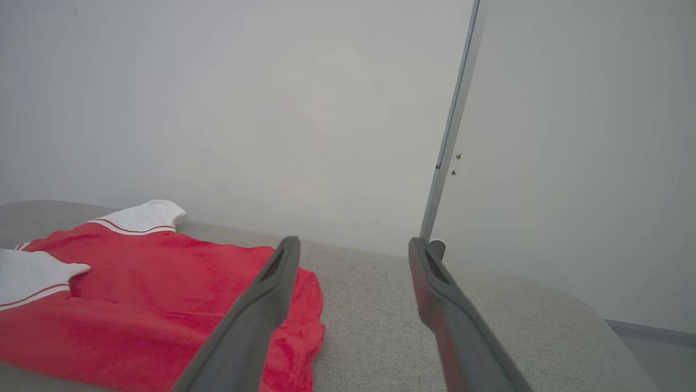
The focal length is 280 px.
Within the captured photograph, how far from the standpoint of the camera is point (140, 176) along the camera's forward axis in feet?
2.205

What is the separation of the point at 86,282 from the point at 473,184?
2.234ft

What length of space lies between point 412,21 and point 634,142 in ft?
1.753

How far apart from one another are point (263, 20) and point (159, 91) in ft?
0.886

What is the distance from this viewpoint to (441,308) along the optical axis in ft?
0.245

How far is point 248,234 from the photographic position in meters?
0.461

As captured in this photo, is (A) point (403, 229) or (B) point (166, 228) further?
(A) point (403, 229)

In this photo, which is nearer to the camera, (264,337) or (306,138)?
(264,337)

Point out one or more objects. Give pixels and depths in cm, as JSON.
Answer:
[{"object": "pale wall", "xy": [273, 107], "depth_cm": 57.3}, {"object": "thin metal post", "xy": [452, 135], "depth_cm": 56.8}]

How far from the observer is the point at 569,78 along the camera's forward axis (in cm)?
54.1

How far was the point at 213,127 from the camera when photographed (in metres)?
0.604

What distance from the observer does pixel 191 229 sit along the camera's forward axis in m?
0.455

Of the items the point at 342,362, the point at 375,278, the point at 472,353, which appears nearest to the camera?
the point at 472,353

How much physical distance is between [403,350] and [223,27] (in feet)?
1.987

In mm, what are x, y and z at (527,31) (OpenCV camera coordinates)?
(335, -307, 523)

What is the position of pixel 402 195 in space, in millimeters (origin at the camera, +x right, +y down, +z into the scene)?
(119, -1, 604)

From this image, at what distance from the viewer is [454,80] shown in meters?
0.516

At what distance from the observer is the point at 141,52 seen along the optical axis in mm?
566
